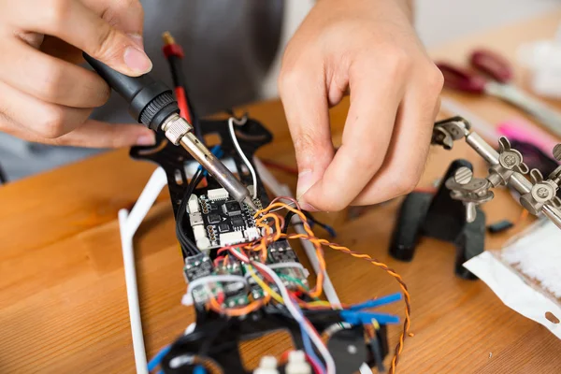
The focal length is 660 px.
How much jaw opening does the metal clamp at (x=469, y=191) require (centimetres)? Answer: 2.2
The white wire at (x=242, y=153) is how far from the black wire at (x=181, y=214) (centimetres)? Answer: 6.4
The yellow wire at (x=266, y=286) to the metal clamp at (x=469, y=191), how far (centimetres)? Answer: 14.3
